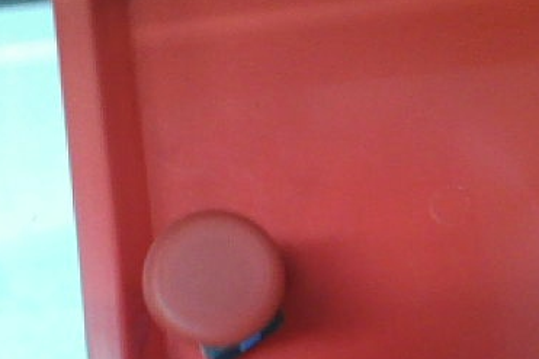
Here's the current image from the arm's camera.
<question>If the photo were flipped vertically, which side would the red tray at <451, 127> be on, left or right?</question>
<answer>right</answer>
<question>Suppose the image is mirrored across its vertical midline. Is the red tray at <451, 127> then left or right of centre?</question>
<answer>left</answer>
